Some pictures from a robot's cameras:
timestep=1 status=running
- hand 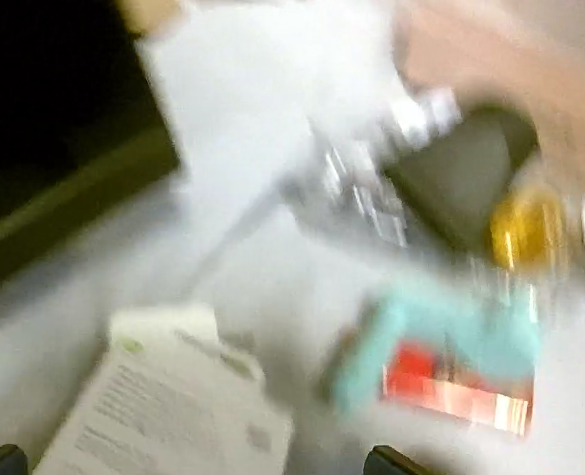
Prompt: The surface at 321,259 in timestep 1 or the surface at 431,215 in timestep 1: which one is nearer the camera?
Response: The surface at 431,215 in timestep 1

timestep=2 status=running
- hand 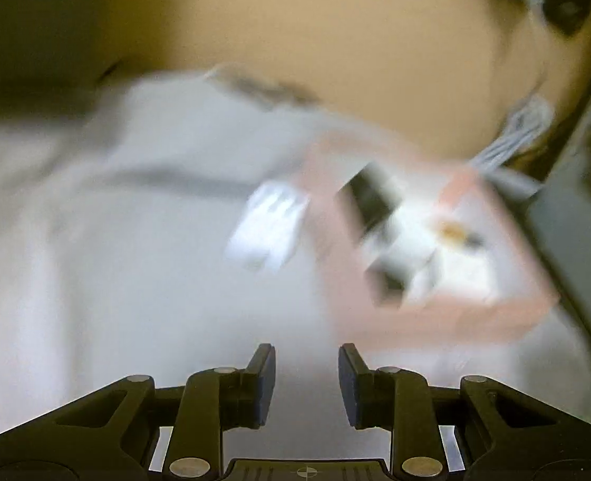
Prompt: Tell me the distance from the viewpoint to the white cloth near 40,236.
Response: Approximately 263mm

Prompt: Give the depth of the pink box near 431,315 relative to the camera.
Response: Approximately 251mm

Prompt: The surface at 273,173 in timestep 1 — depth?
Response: Approximately 243mm

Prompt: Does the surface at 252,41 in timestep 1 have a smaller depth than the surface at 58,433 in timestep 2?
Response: No

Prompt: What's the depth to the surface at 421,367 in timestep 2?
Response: Approximately 291mm

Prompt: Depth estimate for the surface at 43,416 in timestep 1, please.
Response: Approximately 165mm

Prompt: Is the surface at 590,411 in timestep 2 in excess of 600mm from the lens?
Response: No

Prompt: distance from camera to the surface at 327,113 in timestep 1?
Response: Approximately 262mm

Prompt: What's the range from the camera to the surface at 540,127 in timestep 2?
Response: Approximately 422mm

